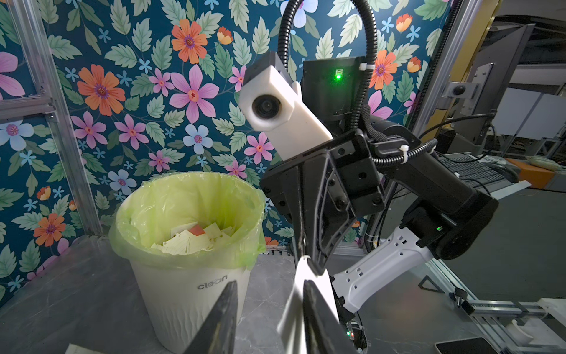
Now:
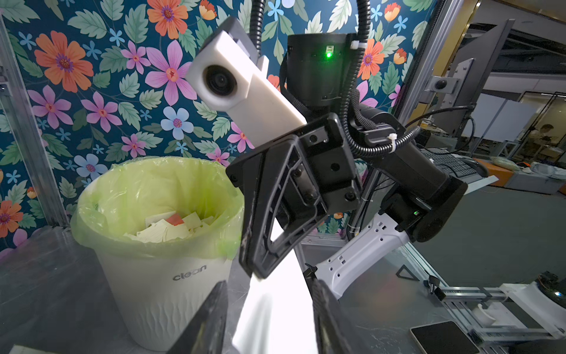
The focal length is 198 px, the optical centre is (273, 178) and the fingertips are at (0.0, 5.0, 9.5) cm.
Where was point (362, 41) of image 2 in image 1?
[369, 63]
